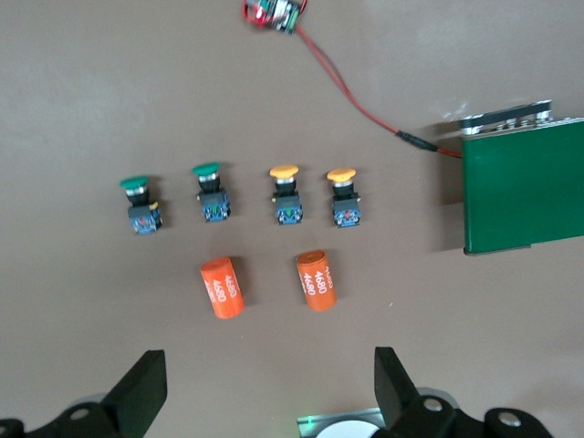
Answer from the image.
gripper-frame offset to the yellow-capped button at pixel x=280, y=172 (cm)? Left: 0.9 centimeters, up: 10.1 centimeters and forward: 31.6 centimeters.
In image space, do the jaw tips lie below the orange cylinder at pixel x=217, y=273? Yes.
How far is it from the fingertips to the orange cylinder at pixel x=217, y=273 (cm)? Approximately 35.6 centimeters.
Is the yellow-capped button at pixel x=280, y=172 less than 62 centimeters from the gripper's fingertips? Yes.
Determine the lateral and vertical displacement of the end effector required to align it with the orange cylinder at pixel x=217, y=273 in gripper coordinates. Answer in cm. Left: 10.1 centimeters and down: 4.0 centimeters.
